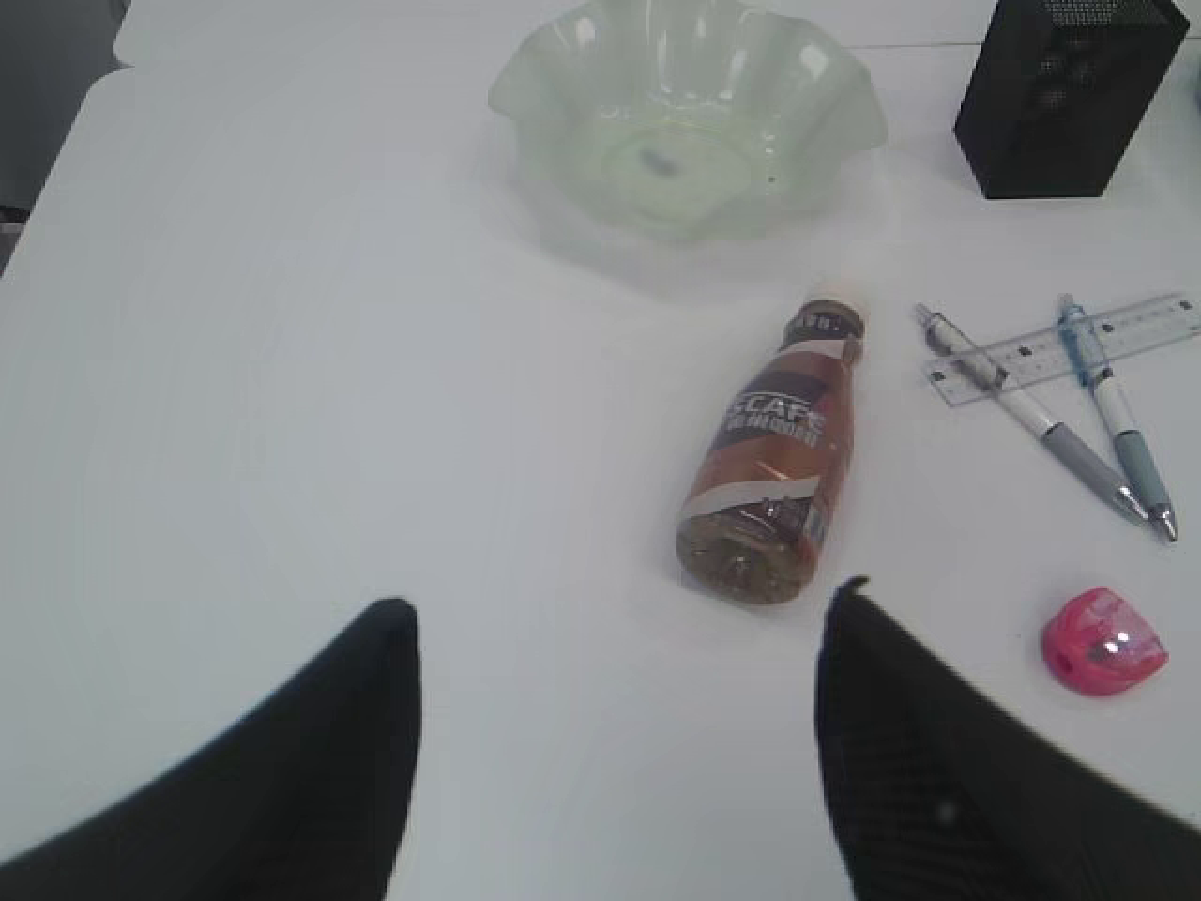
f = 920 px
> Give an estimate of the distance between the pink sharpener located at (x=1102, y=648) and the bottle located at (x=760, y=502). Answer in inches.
About 5.8 inches.
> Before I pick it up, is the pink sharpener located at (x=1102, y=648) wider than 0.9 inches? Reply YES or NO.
YES.
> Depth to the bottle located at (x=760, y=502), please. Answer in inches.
About 13.9 inches.
